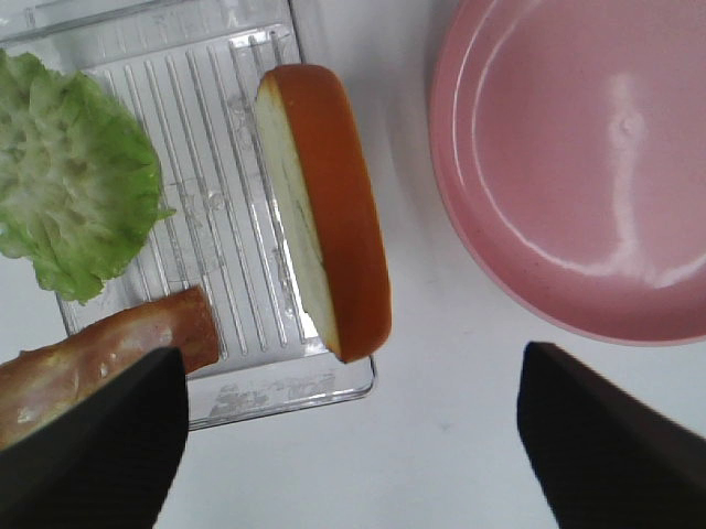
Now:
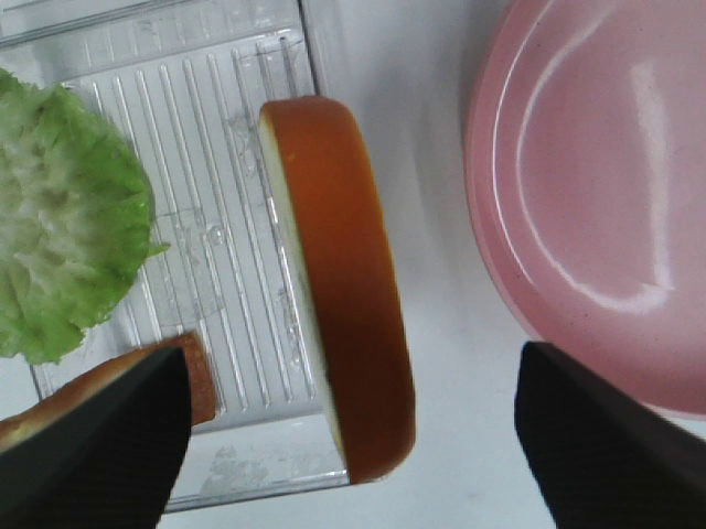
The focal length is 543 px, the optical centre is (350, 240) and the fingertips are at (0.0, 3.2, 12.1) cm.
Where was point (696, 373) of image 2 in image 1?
[635, 310]
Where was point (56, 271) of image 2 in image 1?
[79, 229]
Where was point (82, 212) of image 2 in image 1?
[99, 180]
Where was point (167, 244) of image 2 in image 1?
[173, 209]
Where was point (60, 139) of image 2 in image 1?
[79, 118]
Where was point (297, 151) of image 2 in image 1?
[297, 99]
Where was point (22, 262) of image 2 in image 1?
[53, 217]
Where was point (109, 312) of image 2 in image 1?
[123, 268]
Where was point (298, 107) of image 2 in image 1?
[296, 69]
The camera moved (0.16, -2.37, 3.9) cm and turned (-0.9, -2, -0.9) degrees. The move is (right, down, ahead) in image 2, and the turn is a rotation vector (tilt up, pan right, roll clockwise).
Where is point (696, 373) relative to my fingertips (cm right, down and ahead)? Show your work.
Same point in image 1: (635, 310)
Lens distortion: small
Without the rotation = (635, 310) rotated by (0.9, 2, 0.9) degrees = (658, 307)
Parallax in y = 307 - 373 = -66 px
Pixels from centre = 307 - 240 = 67 px
Depth = (focal length * move down - pixels from centre * move ahead) / parallax = (543 * (-2.37) - 67 * 3.9) / (-66) = (-1286.91 - 261.3) / (-66) = -1548.21 / (-66) = 23.5 cm
Right of the camera ~ 14.8 cm
Down from the camera ~ 5.7 cm
Offset = (right, down, depth) - fingertips = (14.8, 5.7, 23.5) - (0.0, 3.2, 12.1) = (14.8, 2.5, 11.4) cm
Would closing now pinch that exact spot? no
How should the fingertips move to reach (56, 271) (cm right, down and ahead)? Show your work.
Same point in image 1: (79, 229)
Lens distortion: small
Without the rotation = (79, 229) rotated by (0.9, 2, 0.9) degrees = (102, 217)
Parallax in y = 217 - 271 = -54 px
Pixels from centre = 217 - 240 = -23 px
Depth = (focal length * move down - pixels from centre * move ahead) / parallax = (543 * (-2.37) - (-23) * 3.9) / (-54) = (-1286.91 - (-89.7)) / (-54) = -1197.21 / (-54) = 22.2 cm
Right of the camera = (x - centre x) * depth / focal length = (56 - 350) * 22.2 / 543 = -12.0 cm
Down from the camera = (y - centre y) * depth / focal length = (271 - 240) * 22.2 / 543 = 1.3 cm
Offset = (right, down, depth) - fingertips = (-12.0, 1.3, 22.2) - (0.0, 3.2, 12.1) = (-12.0, -1.9, 10.1) cm
Would closing now pinch that exact spot? no
